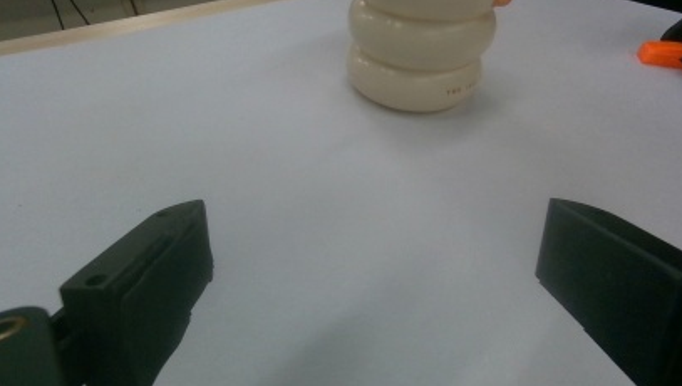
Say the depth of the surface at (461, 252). 182 millimeters
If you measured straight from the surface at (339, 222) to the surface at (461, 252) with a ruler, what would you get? 64 millimeters
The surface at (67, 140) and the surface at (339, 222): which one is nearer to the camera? the surface at (339, 222)
